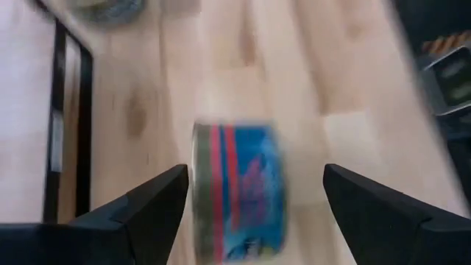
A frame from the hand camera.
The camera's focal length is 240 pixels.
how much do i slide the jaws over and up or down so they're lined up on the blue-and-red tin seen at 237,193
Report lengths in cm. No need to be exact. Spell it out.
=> Left one centimetre, down one centimetre.
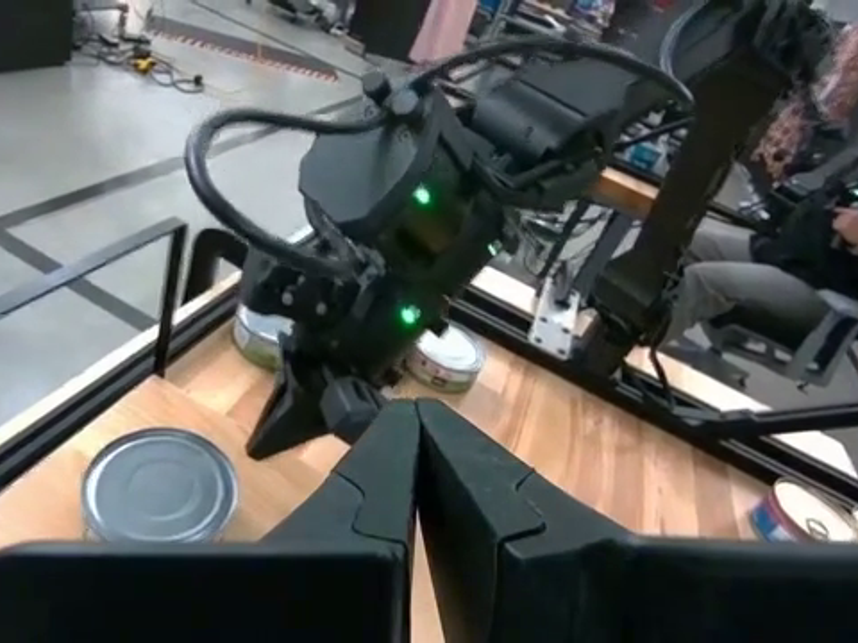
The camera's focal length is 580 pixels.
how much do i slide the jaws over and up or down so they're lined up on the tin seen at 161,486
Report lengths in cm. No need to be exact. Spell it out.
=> Left twelve centimetres, down thirteen centimetres.
